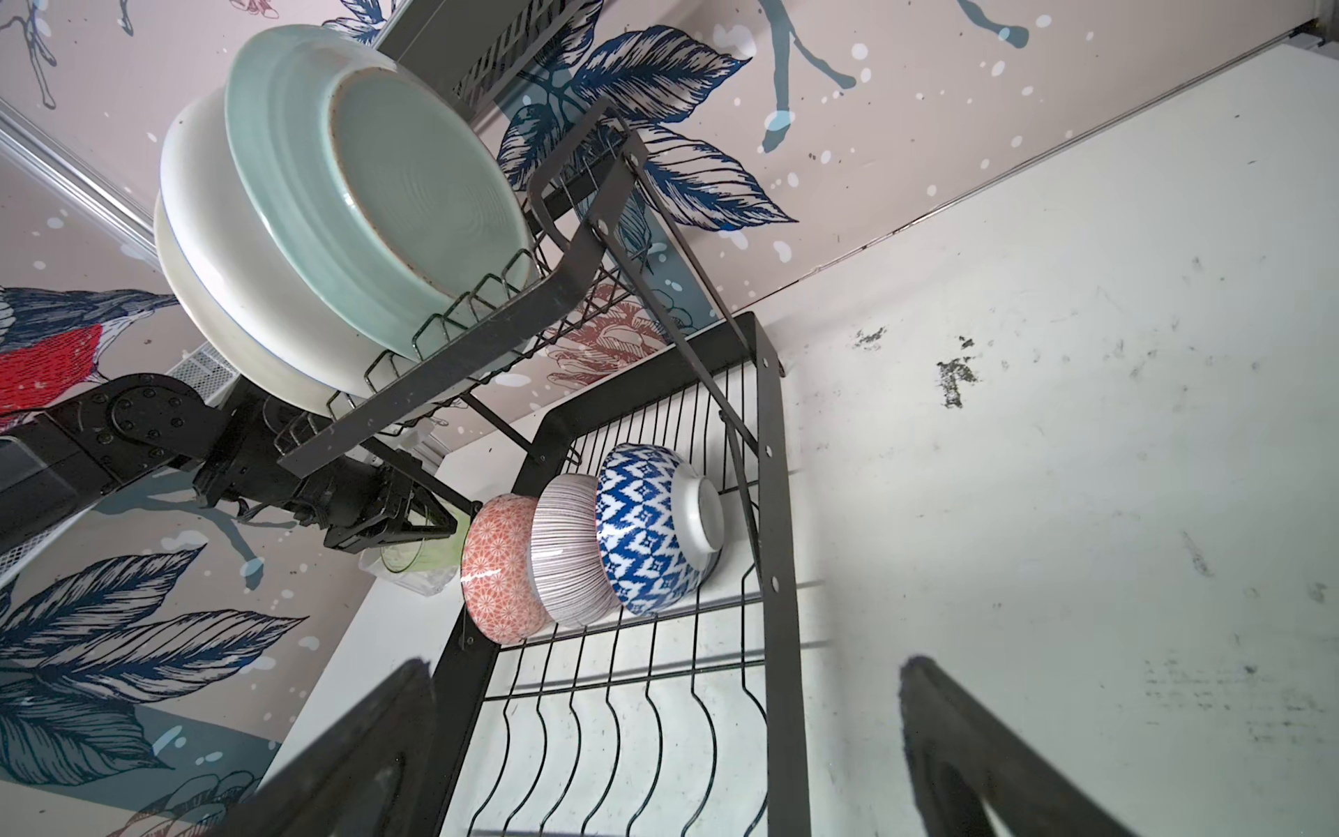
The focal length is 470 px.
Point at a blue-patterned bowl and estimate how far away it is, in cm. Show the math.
Location: (657, 507)
Opposite edges: (597, 529), (722, 529)
Apparent size = 722 - 597 = 125 px
Real size ~ 8.6 cm
Depth = focal length * real size / apparent size = 470 * 8.6 / 125 = 32.3 cm
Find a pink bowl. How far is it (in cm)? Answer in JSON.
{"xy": [504, 605], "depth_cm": 35.5}
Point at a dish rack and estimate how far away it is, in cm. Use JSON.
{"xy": [611, 727], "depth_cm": 31.8}
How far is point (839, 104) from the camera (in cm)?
47.5
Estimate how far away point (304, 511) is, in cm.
40.1
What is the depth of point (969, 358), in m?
0.354
